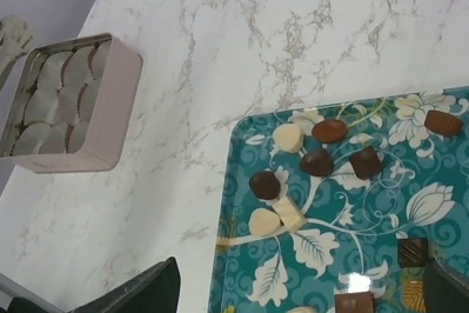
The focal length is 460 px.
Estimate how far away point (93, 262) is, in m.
0.59
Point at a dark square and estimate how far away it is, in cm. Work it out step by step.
Pixel: (413, 248)
Edges: (397, 252), (427, 252)
Size in the image = 427 − 397 = 30 px
Physical size ≈ 2.6 cm
Depth = focal length × physical size / size in the image = 460 × 2.6 / 30 = 39.9 cm
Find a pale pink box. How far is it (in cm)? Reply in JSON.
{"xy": [99, 153], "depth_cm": 59.1}
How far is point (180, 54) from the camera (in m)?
0.63
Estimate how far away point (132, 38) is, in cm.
68.6
